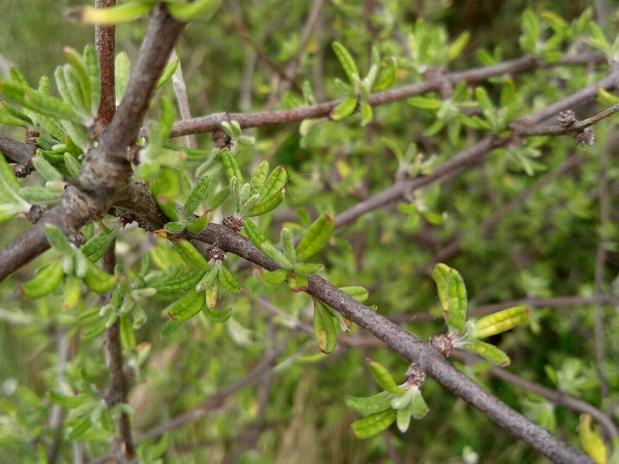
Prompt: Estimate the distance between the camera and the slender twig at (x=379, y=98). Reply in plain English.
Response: The distance from the camera to the slender twig at (x=379, y=98) is 116mm.

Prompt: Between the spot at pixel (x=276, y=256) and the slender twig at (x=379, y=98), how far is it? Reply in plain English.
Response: The segment joining the slender twig at (x=379, y=98) and the spot at pixel (x=276, y=256) has a length of 44mm.

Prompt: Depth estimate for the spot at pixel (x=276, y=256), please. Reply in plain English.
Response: The range from the camera to the spot at pixel (x=276, y=256) is 82mm.

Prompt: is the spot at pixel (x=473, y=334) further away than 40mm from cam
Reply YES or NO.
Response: YES.

